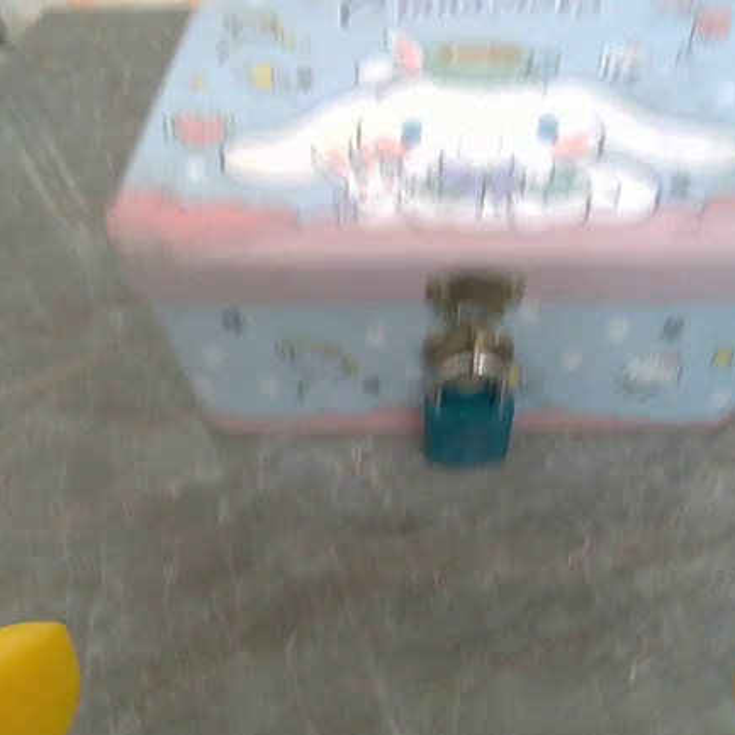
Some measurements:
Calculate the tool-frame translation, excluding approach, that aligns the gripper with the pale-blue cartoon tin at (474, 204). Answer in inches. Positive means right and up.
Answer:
[0.6, 1.9]
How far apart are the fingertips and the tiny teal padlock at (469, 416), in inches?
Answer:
3.7
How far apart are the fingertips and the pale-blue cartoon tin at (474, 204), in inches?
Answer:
4.1
